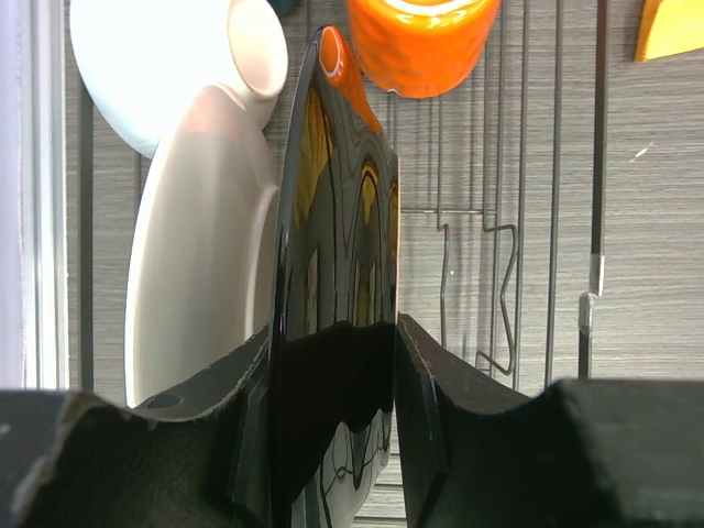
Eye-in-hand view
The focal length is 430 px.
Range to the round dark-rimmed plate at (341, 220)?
12.7cm
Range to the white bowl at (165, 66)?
19.8cm
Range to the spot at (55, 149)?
32.4cm
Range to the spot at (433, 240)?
31.4cm
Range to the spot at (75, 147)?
32.3cm
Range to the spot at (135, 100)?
20.1cm
